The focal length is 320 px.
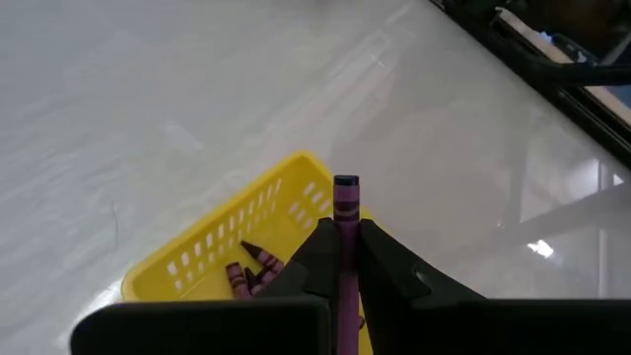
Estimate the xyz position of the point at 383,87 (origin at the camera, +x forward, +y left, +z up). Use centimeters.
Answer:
(33.2, -6.7, 9.7)

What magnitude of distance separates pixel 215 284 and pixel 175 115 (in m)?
0.124

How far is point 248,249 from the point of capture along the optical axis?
0.653ft

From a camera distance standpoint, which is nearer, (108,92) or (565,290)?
(108,92)

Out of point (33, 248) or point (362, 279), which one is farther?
point (33, 248)

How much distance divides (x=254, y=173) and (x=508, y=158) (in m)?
0.289

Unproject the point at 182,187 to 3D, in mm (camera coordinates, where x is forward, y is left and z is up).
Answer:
(209, 89, -5)

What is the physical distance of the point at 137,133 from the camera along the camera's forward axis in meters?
0.214

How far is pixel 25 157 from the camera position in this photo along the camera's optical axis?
0.601 ft

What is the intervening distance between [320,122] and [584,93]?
45.9 cm

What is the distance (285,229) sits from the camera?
215 millimetres

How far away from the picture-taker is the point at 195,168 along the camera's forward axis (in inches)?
8.59

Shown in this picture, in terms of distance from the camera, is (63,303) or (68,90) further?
(68,90)

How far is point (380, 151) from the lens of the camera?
0.946 ft

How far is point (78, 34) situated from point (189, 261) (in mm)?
198

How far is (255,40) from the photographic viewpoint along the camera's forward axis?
29.5cm

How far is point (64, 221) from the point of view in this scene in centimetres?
17.6

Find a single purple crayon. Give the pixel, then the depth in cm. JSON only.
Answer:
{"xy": [345, 211], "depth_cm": 9.8}
